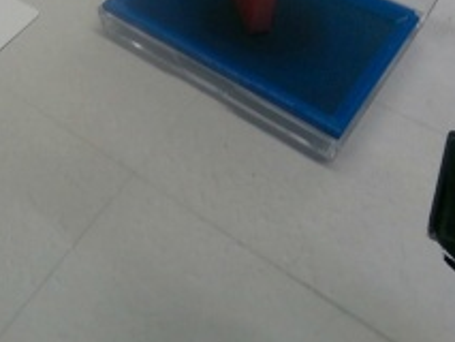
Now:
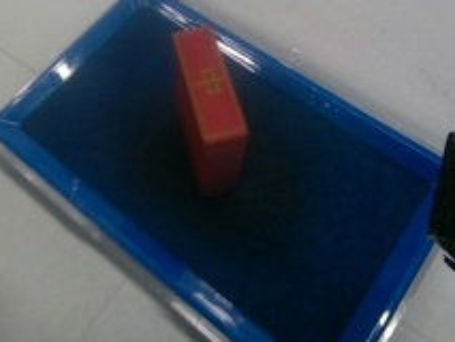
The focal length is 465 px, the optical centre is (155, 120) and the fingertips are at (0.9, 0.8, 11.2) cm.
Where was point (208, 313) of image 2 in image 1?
[257, 90]
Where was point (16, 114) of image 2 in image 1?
out of view
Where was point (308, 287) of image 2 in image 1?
[321, 74]
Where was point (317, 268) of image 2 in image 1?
[326, 65]
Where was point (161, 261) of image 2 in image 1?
[226, 66]
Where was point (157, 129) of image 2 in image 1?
[216, 2]
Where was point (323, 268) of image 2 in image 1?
[330, 65]
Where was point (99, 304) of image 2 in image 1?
[184, 106]
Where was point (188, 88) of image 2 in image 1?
out of view
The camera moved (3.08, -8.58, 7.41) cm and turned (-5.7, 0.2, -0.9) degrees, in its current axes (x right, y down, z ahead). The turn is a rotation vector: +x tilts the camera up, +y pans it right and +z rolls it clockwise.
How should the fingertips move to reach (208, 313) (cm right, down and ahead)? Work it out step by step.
Same point in image 1: (257, 90)
Lens distortion: small
Corrected for the turn = (257, 90) rotated by (5.7, -0.2, 0.9) degrees = (257, 45)
Parallax in y = 45 − 313 = -268 px
Pixels from centre = 45 − 120 = -75 px
Depth = (focal length × move down − pixels from centre × move ahead) / parallax = (465 × (-8.58) − (-75) × 7.41) / (-268) = (-3989.7 − (-555.75)) / (-268) = -3433.95 / (-268) = 12.8 cm
Right of the camera = (x − centre x) × depth / focal length = (208 − 155) × 12.8 / 465 = 1.5 cm
Down from the camera = (y − centre y) × depth / focal length = (313 − 120) × 12.8 / 465 = 5.3 cm
From the fingertips = (right, down, depth) − fingertips = (1.5, 5.3, 12.8) − (0.9, 0.8, 11.2) = (0.6, 4.5, 1.6) cm
Between the fingers? no
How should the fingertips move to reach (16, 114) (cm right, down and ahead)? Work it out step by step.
Same point in image 1: out of view, so can't triangulate
Depth by eye ≈ 15.8 cm
Right of the camera = (x − centre x) × depth / focal length = (16 − 155) × 15.8 / 465 = -4.7 cm
Down from the camera = (y − centre y) × depth / focal length = (114 − 120) × 15.8 / 465 = -0.2 cm
From the fingertips = (right, down, depth) − fingertips = (-4.7, -0.2, 15.8) − (0.9, 0.8, 11.2) = (-5.6, -1.0, 4.6) cm
Between the fingers? no
